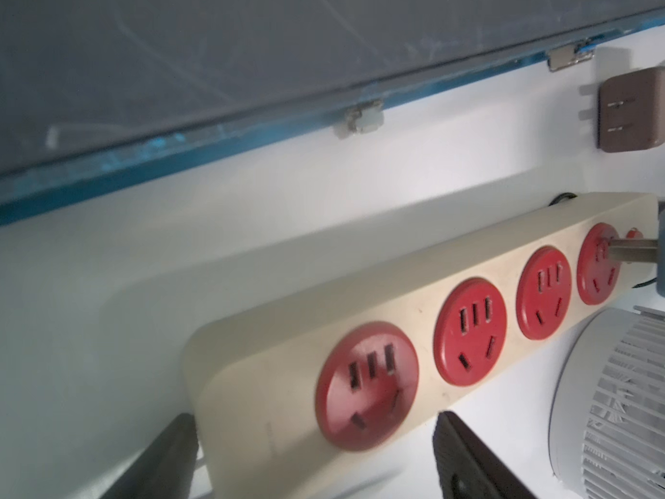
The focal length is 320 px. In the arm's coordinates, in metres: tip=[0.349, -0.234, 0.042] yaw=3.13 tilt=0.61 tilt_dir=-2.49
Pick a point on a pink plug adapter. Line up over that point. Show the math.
Pink plug adapter: pixel (637, 108)
Going straight down, the gripper lands at: (314, 424)
Offset right in the image ≈ 0.210 m
Offset up in the image ≈ 0.110 m
Image right, in the arm's axes = (cos(yaw), sin(yaw)) = (cos(3.13), sin(3.13)) = (-1.000, 0.012)
Image up, in the arm's axes = (-sin(yaw), cos(yaw)) = (-0.012, -1.000)
Move = offset right × image right + offset up × image up = 0.210 × (-1.000, 0.012) + 0.110 × (-0.012, -1.000) = (-0.211, -0.107) m
Target = tip + move = (0.349, -0.234) + (-0.211, -0.107) = (0.138, -0.341) m
Distance to move = √((-0.211)² + (-0.107)²) = 0.237 m
Already lined up (within 0.02 m)? 0.237 ≥ 0.02, so no
